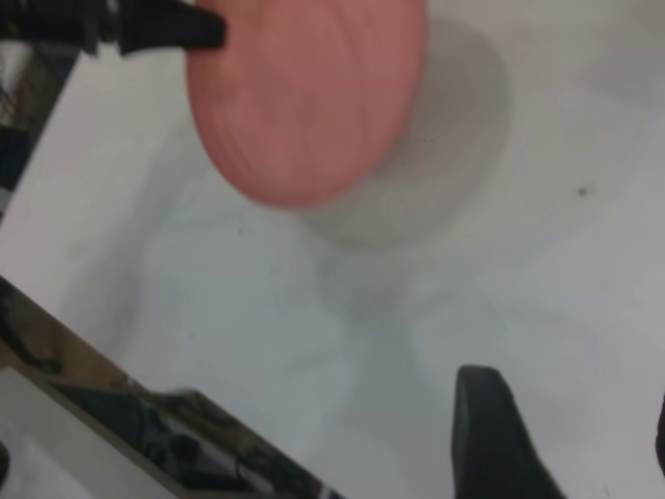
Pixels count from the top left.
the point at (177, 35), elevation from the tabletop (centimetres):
17
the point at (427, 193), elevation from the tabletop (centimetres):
0
